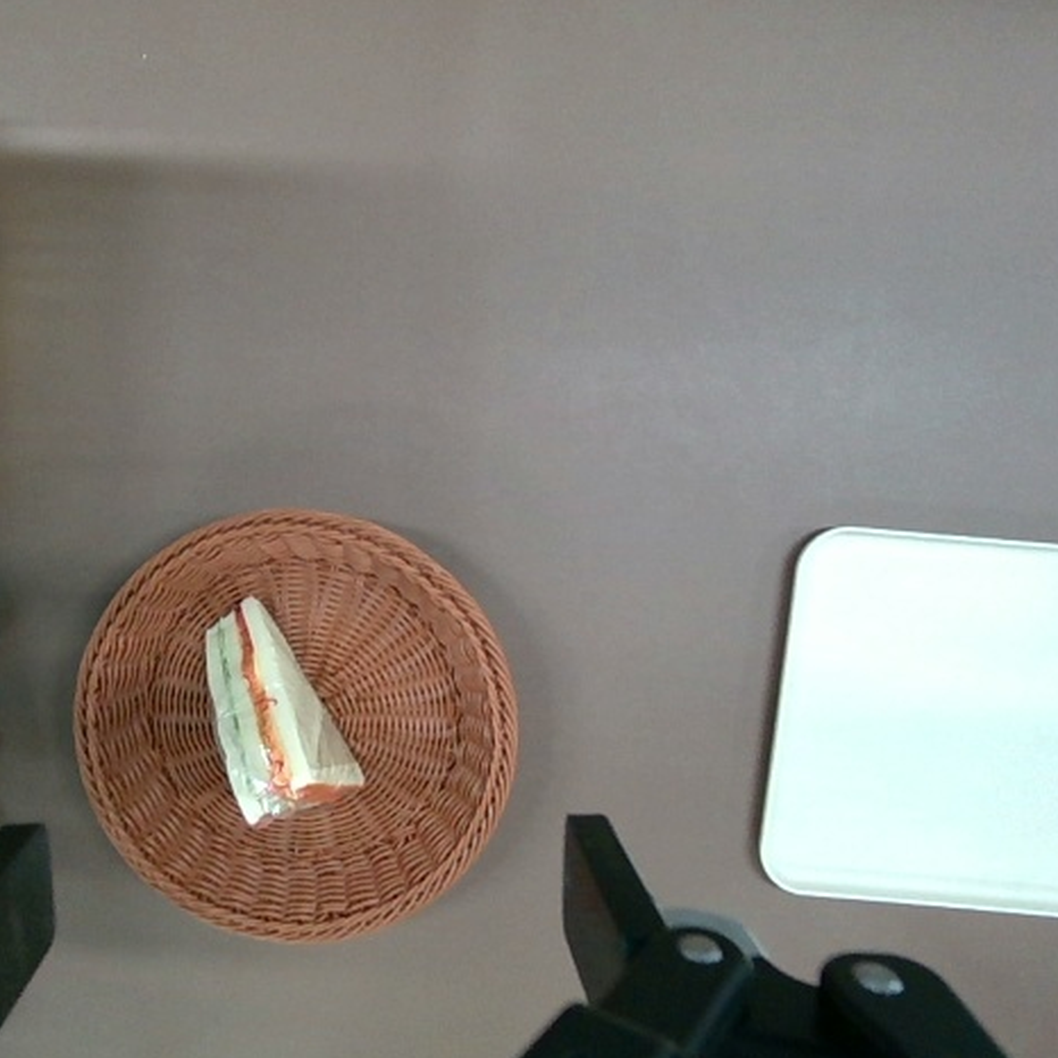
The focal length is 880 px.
Judged by actual dimensions rather than image size, the smaller of the round reddish-brown wicker basket at column 398, row 650 and the small triangular white-bread sandwich is the small triangular white-bread sandwich.
the way the small triangular white-bread sandwich has to move sideways to be horizontally centred in the shot: right.
For the small triangular white-bread sandwich at column 287, row 754 to end up where the round reddish-brown wicker basket at column 398, row 650 is, the camera-frame move is 6.2 cm to the right, 4.9 cm up and 9.6 cm forward.
